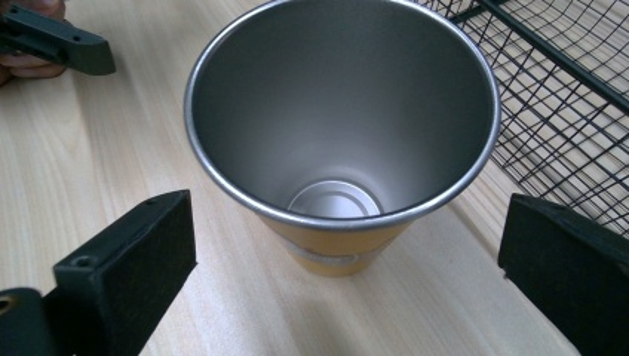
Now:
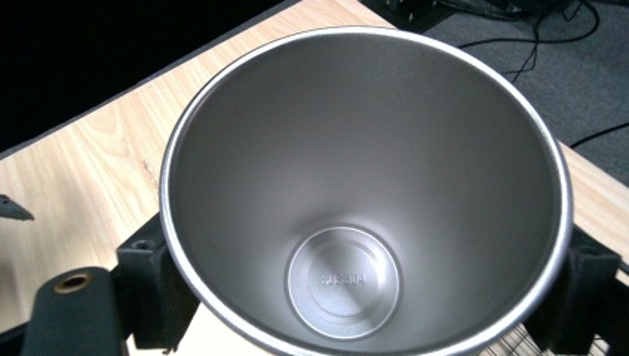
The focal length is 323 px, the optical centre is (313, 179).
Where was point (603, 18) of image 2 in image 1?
out of view
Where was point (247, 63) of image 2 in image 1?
moved
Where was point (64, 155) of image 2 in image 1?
out of view
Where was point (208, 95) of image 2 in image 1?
moved
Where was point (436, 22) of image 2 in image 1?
out of view
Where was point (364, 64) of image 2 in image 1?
moved
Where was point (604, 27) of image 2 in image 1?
out of view
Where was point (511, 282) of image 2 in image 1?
on the gripper
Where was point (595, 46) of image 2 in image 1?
out of view
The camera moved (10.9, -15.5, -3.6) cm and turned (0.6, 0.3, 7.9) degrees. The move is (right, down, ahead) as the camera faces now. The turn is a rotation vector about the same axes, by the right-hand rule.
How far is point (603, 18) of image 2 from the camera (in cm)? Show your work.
Match in image 1: out of view, so can't triangulate
Estimated depth ≈ 124.8 cm
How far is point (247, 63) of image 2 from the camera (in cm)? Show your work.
Match in image 1: it moved, so can't triangulate
Estimated depth ≈ 7.2 cm
